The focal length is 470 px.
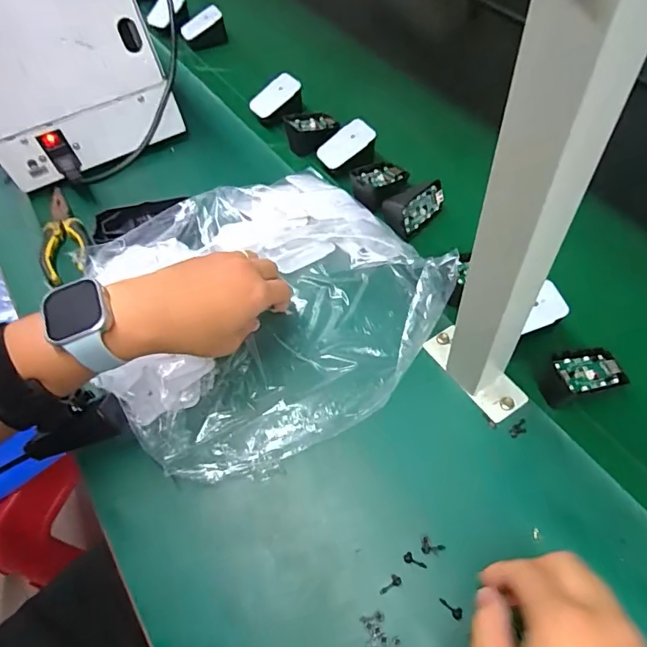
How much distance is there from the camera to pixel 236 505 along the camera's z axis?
37.2 centimetres

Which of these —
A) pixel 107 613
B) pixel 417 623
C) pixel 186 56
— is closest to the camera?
pixel 417 623

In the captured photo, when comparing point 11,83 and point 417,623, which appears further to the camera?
point 11,83

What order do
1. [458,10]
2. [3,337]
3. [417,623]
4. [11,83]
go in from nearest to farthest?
[417,623], [3,337], [11,83], [458,10]

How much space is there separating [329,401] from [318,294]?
127mm

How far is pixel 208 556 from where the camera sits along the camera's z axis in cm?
34.8

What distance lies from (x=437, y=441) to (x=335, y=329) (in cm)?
14.8

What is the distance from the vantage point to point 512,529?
0.331m

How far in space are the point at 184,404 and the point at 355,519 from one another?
0.587 feet

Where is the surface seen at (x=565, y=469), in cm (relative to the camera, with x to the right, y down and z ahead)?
(19.6, 11.9, 35.8)

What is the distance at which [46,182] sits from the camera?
616 mm

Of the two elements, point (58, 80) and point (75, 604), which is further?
point (58, 80)

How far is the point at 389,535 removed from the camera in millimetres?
342

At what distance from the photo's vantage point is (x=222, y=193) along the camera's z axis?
20.48 inches

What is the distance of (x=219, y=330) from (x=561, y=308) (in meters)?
0.297

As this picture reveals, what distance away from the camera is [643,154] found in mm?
653

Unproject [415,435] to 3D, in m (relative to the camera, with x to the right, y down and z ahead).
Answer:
(0.077, 0.094, 0.379)

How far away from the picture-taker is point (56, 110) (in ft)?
1.881

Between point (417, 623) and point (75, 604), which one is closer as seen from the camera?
point (417, 623)

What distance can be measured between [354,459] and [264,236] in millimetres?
264

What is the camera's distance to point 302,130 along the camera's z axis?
621mm

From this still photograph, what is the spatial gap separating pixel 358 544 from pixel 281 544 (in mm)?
59

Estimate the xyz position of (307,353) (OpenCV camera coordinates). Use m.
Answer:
(-0.013, 0.030, 0.444)
